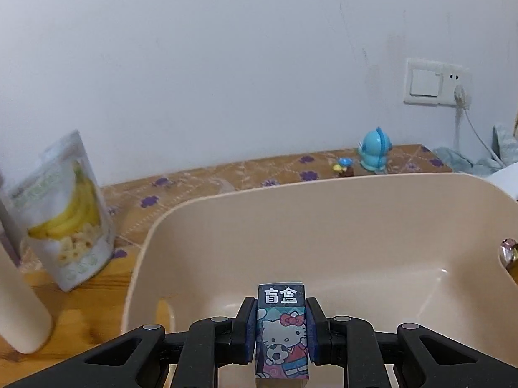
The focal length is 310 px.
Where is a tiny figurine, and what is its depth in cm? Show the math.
Location: (373, 150)
Opposite edges: (358, 144), (387, 153)
Size in pixels = sqrt((387 - 358)^2 + (153 - 144)^2) = 30 px
True size ≈ 4.8 cm
Depth = focal length * true size / size in pixels = 310 * 4.8 / 30 = 49.6 cm
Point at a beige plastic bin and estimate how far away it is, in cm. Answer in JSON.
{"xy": [387, 251], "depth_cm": 29.6}
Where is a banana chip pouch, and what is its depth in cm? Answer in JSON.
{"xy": [58, 206], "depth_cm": 27.6}
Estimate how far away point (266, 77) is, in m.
0.451
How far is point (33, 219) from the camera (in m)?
0.254
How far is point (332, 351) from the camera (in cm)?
10.1
